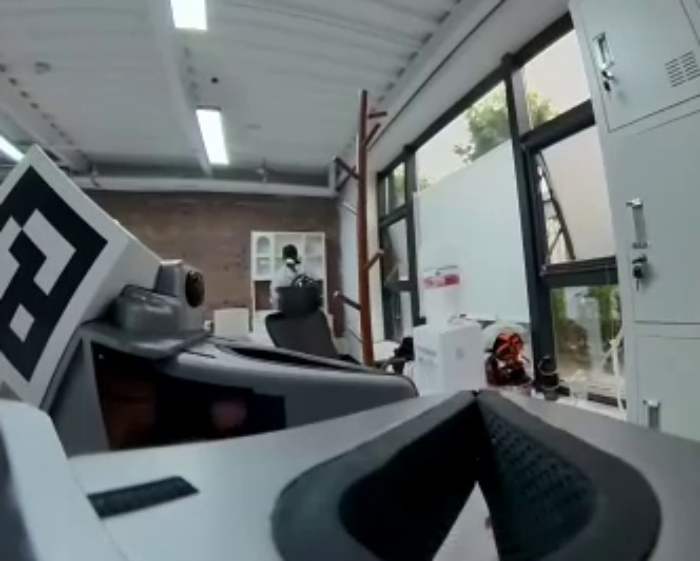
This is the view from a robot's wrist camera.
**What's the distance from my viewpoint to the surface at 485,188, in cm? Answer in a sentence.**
Seen from the camera, the surface at 485,188 lies at a depth of 206.2 cm.

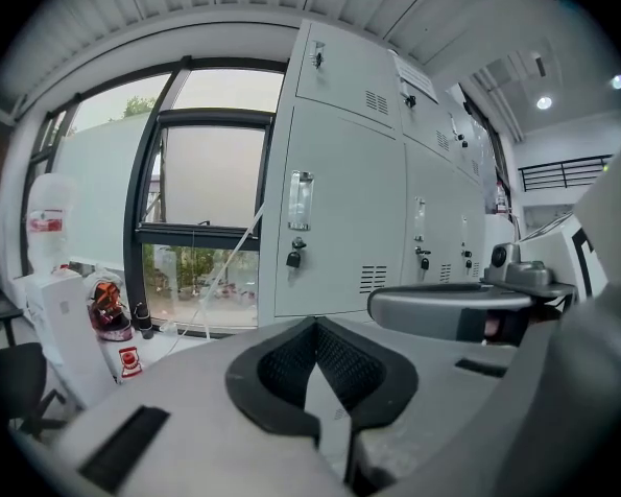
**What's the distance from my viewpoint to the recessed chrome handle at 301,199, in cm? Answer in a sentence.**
Seen from the camera, the recessed chrome handle at 301,199 lies at a depth of 27.2 cm.

